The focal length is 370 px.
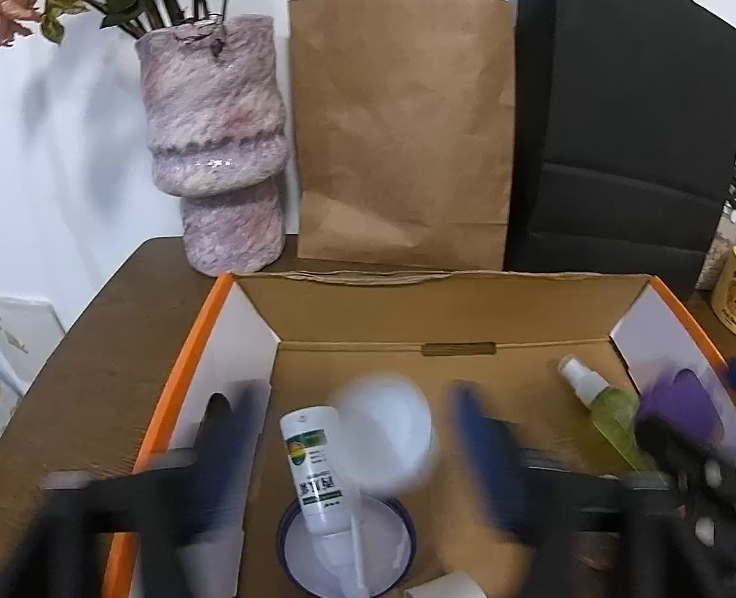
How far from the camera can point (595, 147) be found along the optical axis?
250mm

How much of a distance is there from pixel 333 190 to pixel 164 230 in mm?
249

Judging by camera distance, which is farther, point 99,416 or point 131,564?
point 99,416

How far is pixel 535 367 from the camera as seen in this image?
0.26 meters

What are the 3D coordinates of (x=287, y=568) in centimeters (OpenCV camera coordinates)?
(-3.7, 13.1, 14.4)

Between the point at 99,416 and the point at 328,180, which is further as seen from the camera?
the point at 328,180

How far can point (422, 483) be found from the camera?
0.19 metres

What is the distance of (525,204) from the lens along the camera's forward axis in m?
0.30

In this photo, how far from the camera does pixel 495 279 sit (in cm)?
23.6

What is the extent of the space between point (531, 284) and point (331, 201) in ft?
0.67

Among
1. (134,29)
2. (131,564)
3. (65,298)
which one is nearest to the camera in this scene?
(131,564)

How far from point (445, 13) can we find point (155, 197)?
1.280 ft

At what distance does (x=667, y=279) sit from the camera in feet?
1.02

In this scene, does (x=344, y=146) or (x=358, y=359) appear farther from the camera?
(x=344, y=146)

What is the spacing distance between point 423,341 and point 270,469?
0.14 meters

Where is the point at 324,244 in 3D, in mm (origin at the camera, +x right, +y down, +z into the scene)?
(-42, -54, 362)

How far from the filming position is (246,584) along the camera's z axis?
0.14 meters

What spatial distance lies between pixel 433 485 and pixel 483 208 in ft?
0.79

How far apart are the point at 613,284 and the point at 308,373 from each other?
0.23 m

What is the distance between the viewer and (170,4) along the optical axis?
0.20 meters

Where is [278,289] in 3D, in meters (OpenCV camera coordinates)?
(-0.059, -0.006, 0.239)

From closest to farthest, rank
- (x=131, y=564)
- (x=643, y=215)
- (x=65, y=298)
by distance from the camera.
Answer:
(x=131, y=564) < (x=643, y=215) < (x=65, y=298)

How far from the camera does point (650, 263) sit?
304 mm
